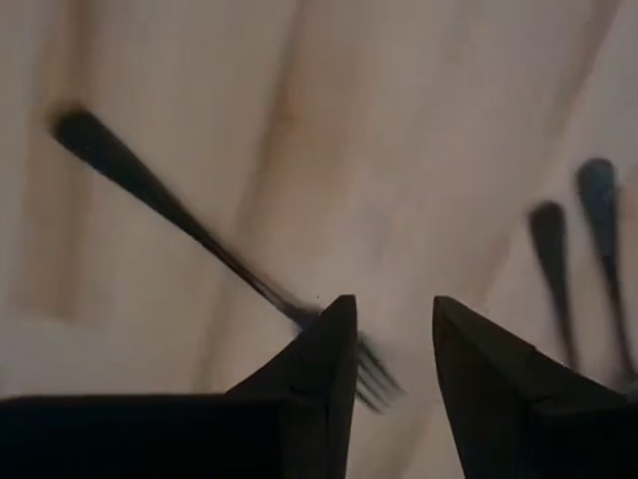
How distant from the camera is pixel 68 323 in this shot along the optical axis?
0.22m

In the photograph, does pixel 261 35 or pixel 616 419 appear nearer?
pixel 616 419

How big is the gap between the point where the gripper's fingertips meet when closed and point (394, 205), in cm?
11.4

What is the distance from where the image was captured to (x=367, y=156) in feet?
0.67

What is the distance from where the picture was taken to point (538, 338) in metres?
0.25

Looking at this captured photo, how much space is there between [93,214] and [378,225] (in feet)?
0.44

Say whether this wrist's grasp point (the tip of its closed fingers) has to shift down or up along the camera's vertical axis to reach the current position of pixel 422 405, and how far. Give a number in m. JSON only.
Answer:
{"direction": "down", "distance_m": 0.081}

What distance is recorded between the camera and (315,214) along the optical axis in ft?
0.70

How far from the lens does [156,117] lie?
0.20 meters

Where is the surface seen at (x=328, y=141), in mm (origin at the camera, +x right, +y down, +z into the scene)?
(5, -46, 202)

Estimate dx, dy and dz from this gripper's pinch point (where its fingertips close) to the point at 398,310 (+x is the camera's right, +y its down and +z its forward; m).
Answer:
(0.022, 0.019, 0.126)

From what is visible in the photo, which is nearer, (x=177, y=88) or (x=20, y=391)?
(x=177, y=88)

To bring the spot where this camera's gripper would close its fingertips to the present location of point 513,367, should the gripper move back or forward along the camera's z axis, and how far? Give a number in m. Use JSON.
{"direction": "back", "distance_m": 0.042}

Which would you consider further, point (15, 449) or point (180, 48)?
point (180, 48)

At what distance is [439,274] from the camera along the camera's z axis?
0.23 meters

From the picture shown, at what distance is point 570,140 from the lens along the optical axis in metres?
0.21

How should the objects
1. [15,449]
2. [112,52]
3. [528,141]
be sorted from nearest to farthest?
1. [15,449]
2. [112,52]
3. [528,141]

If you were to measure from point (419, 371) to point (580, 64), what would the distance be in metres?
0.18

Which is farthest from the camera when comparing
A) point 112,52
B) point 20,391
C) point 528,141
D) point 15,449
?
point 20,391

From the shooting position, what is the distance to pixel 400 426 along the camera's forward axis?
0.26 metres

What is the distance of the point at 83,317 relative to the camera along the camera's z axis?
223 millimetres

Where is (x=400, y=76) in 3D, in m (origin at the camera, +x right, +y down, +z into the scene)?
(0.038, -0.074, 0.194)

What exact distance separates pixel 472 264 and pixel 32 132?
0.705 ft

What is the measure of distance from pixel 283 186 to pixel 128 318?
0.10 m

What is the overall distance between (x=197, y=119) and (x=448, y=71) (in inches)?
4.55

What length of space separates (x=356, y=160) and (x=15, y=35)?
0.478ft

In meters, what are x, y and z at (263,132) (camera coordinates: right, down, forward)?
(-0.024, -0.049, 0.199)
